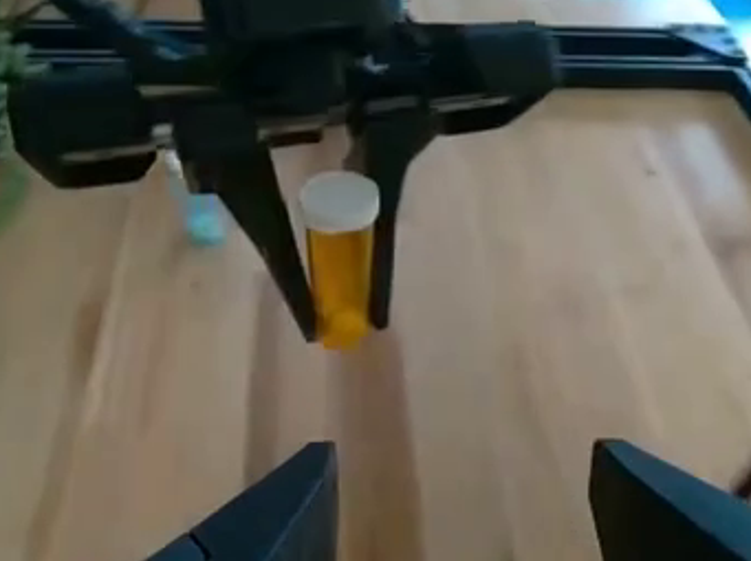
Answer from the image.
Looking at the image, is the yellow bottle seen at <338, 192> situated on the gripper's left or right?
Left, as far as I can tell.
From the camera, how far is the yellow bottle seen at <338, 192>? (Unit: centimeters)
Around 24.5 centimetres.
